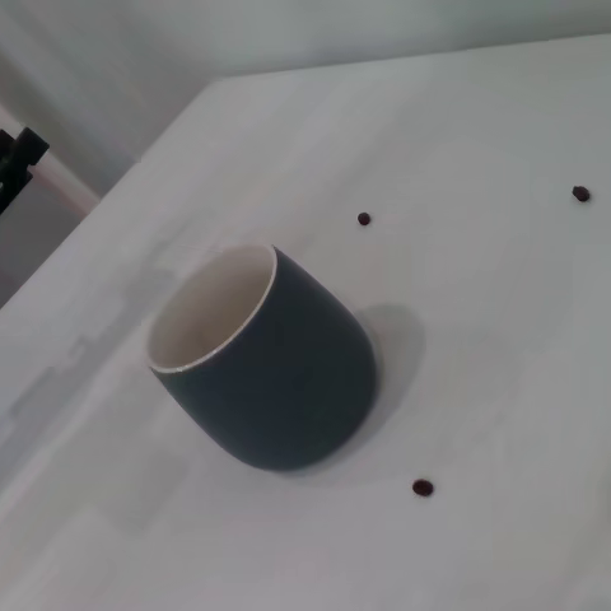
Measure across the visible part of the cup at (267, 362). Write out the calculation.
True size ≈ 11.5 cm
Edges: (185, 280), (346, 441)
Size in pixels = √((346 − 185)² + (441 − 280)²) = 228 px
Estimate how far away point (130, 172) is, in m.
0.818
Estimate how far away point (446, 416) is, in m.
0.353
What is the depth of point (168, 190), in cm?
72.2
